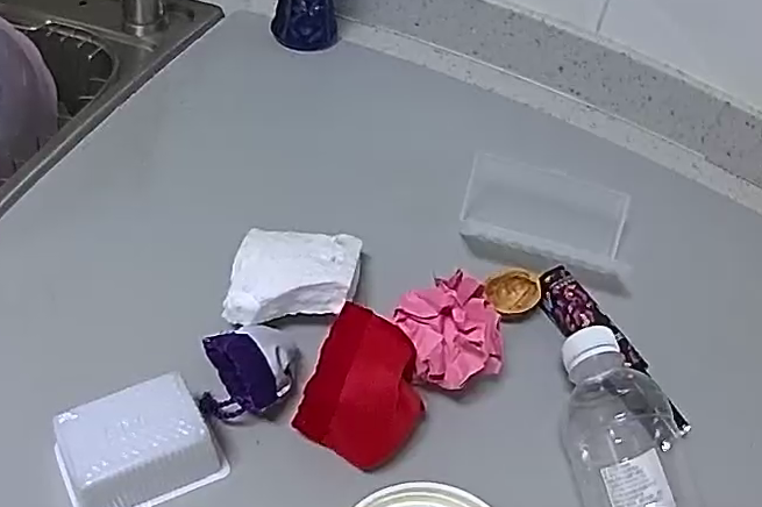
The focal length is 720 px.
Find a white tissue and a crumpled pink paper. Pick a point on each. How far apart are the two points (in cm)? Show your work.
White tissue: pixel (292, 278), depth ≈ 38.0 cm
Crumpled pink paper: pixel (449, 330), depth ≈ 36.3 cm
Offset across the image ≈ 8.6 cm
Depth offset = 38.0 − 36.3 = 1.7 cm
Total distance = √(offset across the image² + depth offset²) = √(8.6² + 1.7²) = 8.8 cm
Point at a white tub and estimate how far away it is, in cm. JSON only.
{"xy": [139, 450], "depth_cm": 31.0}
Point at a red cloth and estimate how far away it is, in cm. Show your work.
Position in the image: (360, 388)
Edges: (333, 451), (401, 328)
Apparent span = √((401 − 333)² + (451 − 328)²) = 141 px
Physical span ≈ 6.8 cm
Distance = focal length × physical span / apparent span = 720 × 6.8 / 141 = 34.7 cm
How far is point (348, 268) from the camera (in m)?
0.387
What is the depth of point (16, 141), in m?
0.473
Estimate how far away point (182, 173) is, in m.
0.466
